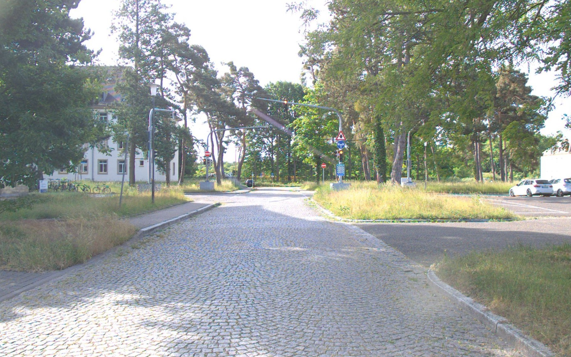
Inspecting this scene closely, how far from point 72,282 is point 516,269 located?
6692 mm

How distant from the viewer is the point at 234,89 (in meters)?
79.7

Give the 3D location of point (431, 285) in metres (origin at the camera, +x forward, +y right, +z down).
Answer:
(7.64, 2.22, 1.55)

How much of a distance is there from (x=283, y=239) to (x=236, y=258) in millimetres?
3074

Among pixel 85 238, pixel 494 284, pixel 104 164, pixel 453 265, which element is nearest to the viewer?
pixel 494 284

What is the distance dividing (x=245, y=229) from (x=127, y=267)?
600 centimetres

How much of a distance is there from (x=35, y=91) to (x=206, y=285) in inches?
278

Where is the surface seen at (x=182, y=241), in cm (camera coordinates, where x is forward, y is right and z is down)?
(1238, -253, 147)

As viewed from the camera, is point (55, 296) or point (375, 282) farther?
point (375, 282)

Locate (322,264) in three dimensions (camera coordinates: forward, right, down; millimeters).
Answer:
(9065, 672, 1480)

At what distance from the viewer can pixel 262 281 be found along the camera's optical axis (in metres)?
7.45

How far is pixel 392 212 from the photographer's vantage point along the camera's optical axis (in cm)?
1933

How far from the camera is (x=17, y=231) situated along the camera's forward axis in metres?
12.2

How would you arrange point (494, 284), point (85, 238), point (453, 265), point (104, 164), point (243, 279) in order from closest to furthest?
1. point (494, 284)
2. point (243, 279)
3. point (453, 265)
4. point (85, 238)
5. point (104, 164)

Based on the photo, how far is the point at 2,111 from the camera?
10716mm

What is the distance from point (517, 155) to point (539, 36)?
5.02 metres

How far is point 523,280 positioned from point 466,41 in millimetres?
3027

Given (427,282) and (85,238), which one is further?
(85,238)

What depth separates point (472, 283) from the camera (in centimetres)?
677

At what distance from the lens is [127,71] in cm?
5063

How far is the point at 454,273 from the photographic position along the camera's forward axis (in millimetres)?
7654

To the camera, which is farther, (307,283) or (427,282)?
(427,282)

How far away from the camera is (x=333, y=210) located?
75.7 feet
